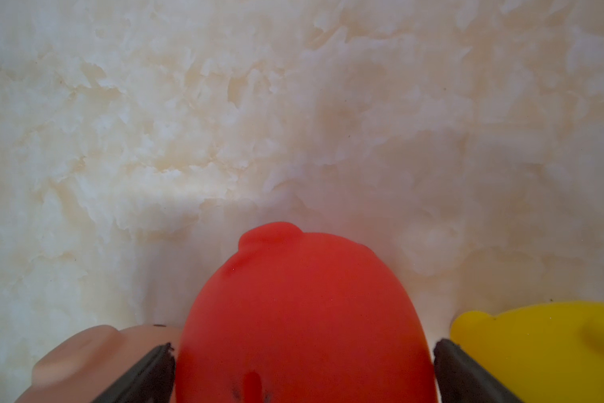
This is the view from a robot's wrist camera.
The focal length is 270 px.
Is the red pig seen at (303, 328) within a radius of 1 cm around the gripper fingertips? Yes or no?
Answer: no
